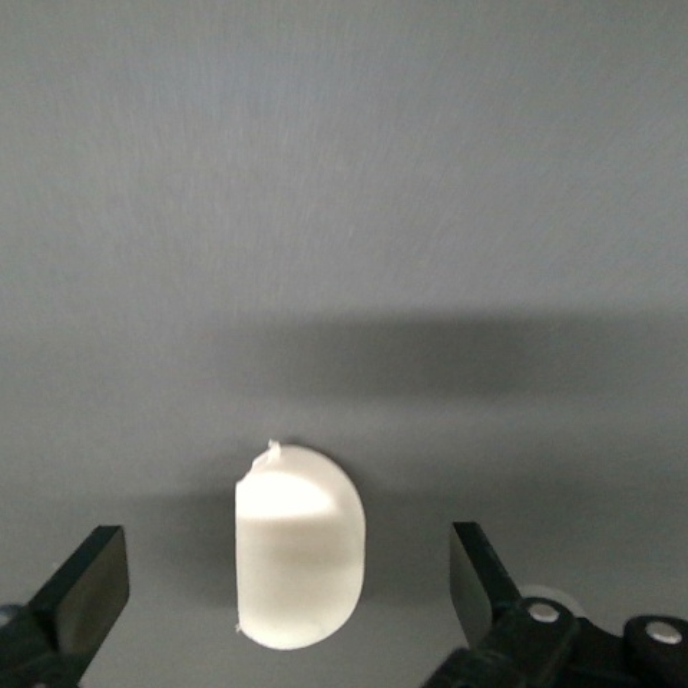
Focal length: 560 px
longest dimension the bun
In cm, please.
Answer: approx. 6.7 cm
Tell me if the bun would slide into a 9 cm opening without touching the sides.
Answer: yes
